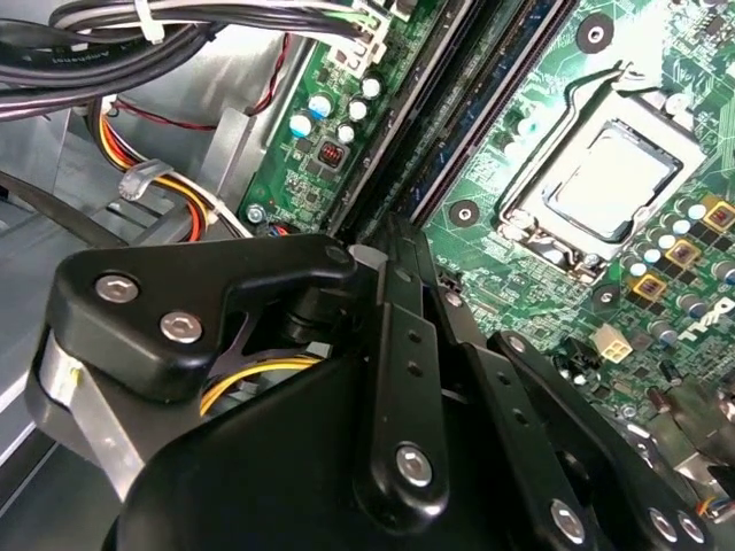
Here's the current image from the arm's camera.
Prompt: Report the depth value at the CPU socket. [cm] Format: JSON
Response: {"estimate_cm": 16.5}

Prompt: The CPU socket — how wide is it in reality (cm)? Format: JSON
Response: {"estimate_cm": 5.2}

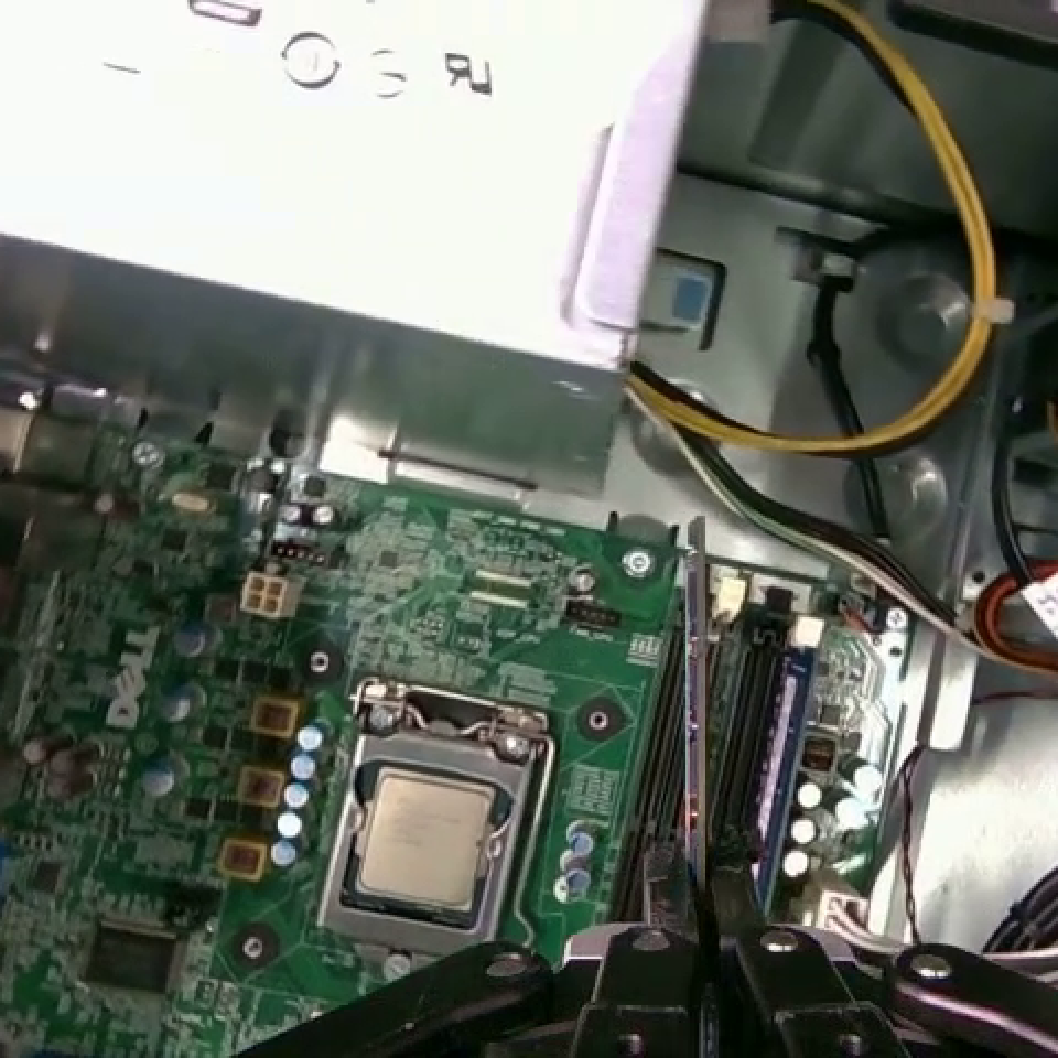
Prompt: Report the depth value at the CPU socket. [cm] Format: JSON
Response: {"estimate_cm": 22.5}

